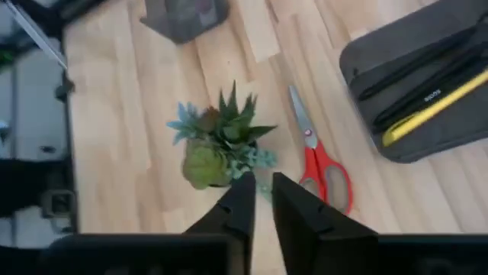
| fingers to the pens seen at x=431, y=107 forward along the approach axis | 18.7 cm |
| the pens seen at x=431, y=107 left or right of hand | Right |
